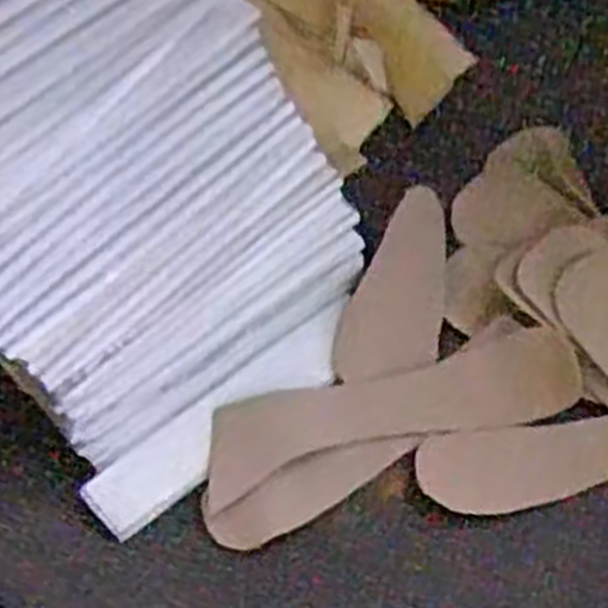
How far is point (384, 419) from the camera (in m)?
0.31
